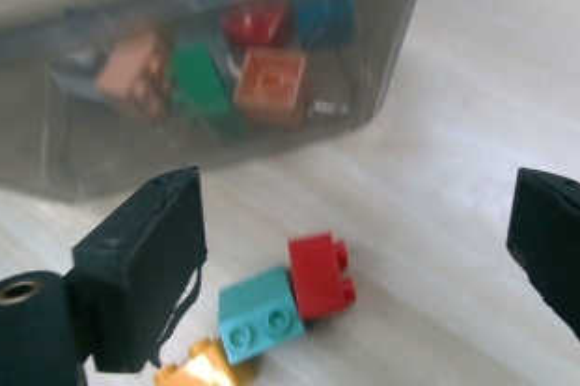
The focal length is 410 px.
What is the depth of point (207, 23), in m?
0.101
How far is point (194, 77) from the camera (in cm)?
13.4
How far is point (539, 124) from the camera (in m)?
0.217
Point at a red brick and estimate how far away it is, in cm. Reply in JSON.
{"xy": [321, 276], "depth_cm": 16.4}
